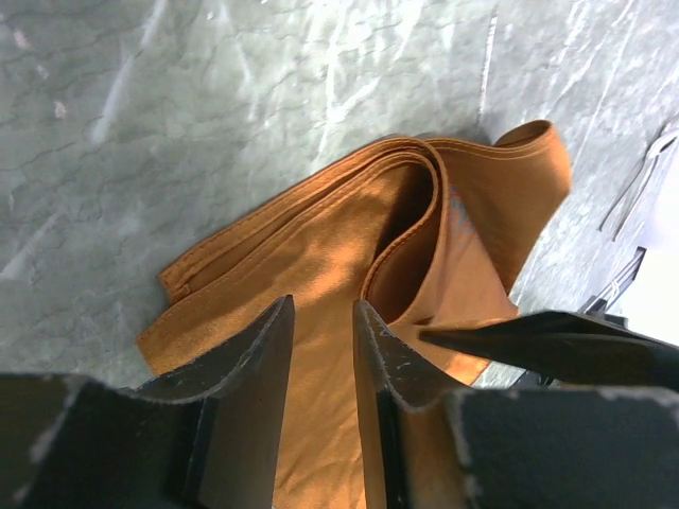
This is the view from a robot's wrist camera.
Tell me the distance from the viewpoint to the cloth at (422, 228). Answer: 19.9 centimeters.
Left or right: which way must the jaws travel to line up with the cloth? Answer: Right.
